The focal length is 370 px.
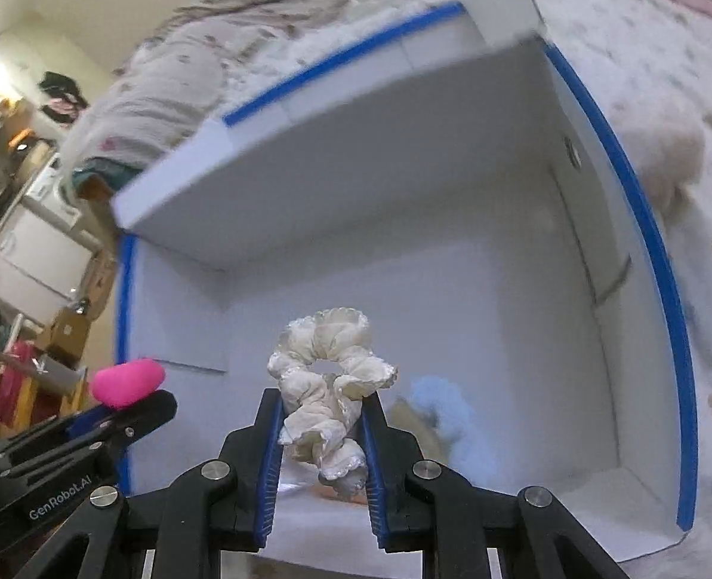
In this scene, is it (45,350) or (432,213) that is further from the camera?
(45,350)

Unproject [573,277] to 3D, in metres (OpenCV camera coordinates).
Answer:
(0.147, -0.010, 0.217)

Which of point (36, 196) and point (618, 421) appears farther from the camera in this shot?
point (36, 196)

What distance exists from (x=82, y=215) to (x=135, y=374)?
88.1cm

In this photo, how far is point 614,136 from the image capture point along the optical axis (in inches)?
4.52

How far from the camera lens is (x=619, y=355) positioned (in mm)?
172

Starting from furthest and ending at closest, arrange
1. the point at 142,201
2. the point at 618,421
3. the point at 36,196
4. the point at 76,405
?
the point at 36,196, the point at 76,405, the point at 142,201, the point at 618,421

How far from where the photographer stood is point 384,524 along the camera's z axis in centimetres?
6.6

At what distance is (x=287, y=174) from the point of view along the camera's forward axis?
9.35 inches

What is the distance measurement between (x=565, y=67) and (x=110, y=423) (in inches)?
11.13

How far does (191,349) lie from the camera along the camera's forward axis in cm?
30.3

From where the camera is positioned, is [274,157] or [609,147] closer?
[609,147]

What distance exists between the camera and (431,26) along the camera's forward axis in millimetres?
326

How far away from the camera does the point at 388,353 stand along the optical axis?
0.867 ft

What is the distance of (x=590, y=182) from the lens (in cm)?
17.1

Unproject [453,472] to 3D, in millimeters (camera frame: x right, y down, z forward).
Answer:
(24, 43, 77)

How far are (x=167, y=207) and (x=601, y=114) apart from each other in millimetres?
284

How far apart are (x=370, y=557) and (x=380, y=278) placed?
198 mm

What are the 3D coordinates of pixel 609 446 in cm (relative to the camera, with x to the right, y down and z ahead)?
(16.5, 9.5, 17.7)

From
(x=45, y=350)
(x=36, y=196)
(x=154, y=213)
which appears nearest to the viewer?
(x=154, y=213)

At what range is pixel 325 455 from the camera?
0.321ft

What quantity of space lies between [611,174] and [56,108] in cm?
355.7

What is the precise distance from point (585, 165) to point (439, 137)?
0.303 ft
